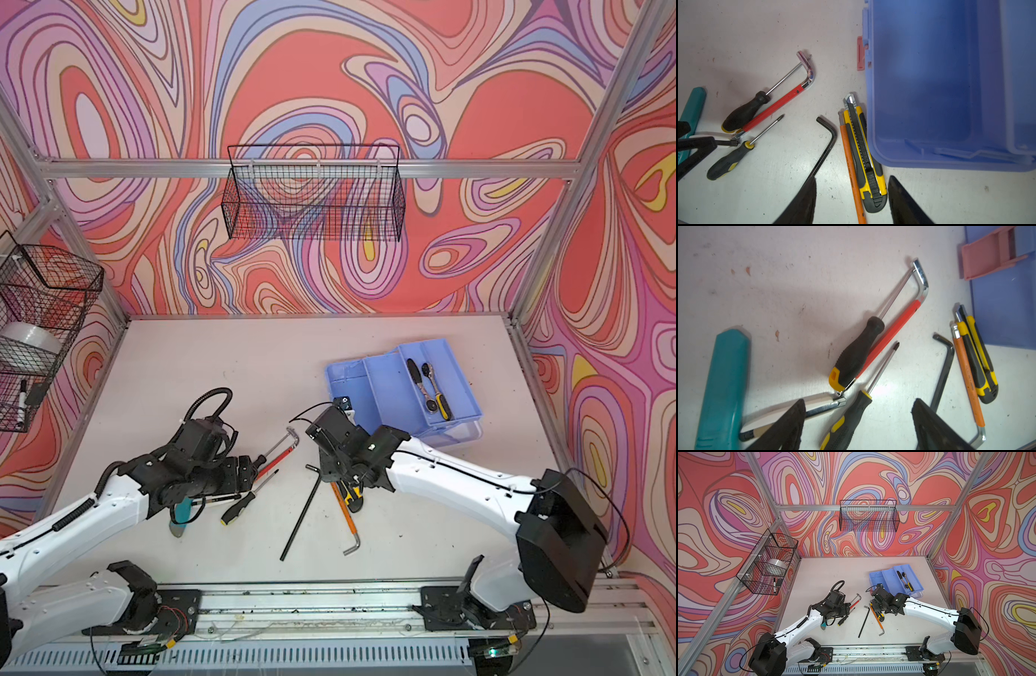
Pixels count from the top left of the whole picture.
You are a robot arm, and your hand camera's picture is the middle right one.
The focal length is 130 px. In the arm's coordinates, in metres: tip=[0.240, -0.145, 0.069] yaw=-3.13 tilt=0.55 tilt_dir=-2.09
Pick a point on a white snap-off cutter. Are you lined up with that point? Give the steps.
White snap-off cutter: pixel (821, 404)
Going straight down, the gripper lands at: (846, 388)
Gap right in the picture ≈ -0.024 m
Gap up in the picture ≈ -0.020 m
Picture right, in the arm's axes = (cos(yaw), sin(yaw)) = (cos(-3.13), sin(-3.13)) = (-1.000, -0.012)
Picture up, in the arm's axes = (-sin(yaw), cos(yaw)) = (0.012, -1.000)
Move = gap right × picture right + gap up × picture up = -0.024 × (-1.000, -0.012) + (-0.020) × (0.012, -1.000) = (0.024, 0.020) m
New position = tip + move = (0.240, -0.145) + (0.024, 0.020) = (0.264, -0.125) m
Distance to move = √(0.024² + 0.020²) = 0.031 m
Lined up (within 0.02 m)? 0.031 ≥ 0.02, so no
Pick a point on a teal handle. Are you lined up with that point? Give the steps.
Teal handle: pixel (724, 387)
Going straight down, the gripper lands at: (846, 388)
Gap right in the picture ≈ -0.107 m
Gap up in the picture ≈ 0.009 m
Picture right, in the arm's axes = (cos(yaw), sin(yaw)) = (cos(-3.13), sin(-3.13)) = (-1.000, -0.012)
Picture up, in the arm's axes = (-sin(yaw), cos(yaw)) = (0.012, -1.000)
Move = gap right × picture right + gap up × picture up = -0.107 × (-1.000, -0.012) + 0.009 × (0.012, -1.000) = (0.107, -0.008) m
New position = tip + move = (0.240, -0.145) + (0.107, -0.008) = (0.347, -0.153) m
Distance to move = √(0.107² + (-0.008)²) = 0.107 m
Lined up (within 0.02 m)? 0.107 ≥ 0.02, so no
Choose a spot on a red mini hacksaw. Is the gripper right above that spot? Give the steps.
Red mini hacksaw: pixel (894, 330)
Going straight down, the gripper lands at: (846, 388)
Gap right in the picture ≈ 0.067 m
Gap up in the picture ≈ 0.057 m
Picture right, in the arm's axes = (cos(yaw), sin(yaw)) = (cos(-3.13), sin(-3.13)) = (-1.000, -0.012)
Picture up, in the arm's axes = (-sin(yaw), cos(yaw)) = (0.012, -1.000)
Move = gap right × picture right + gap up × picture up = 0.067 × (-1.000, -0.012) + 0.057 × (0.012, -1.000) = (-0.066, -0.058) m
New position = tip + move = (0.240, -0.145) + (-0.066, -0.058) = (0.174, -0.203) m
Distance to move = √((-0.066)² + (-0.058)²) = 0.088 m
Lined up (within 0.02 m)? 0.088 ≥ 0.02, so no
